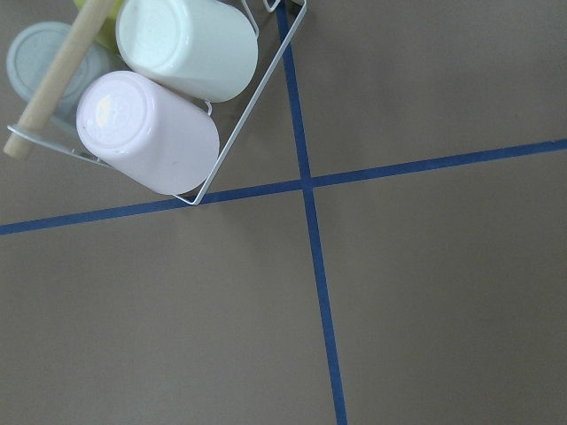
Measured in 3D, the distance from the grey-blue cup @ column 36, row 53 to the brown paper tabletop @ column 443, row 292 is 38 centimeters.
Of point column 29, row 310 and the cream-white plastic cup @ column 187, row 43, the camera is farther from point column 29, row 310.
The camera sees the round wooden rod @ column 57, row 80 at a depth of 25 centimeters.
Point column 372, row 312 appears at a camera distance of 40 centimeters.
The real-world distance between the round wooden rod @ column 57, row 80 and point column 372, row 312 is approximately 32 centimeters.
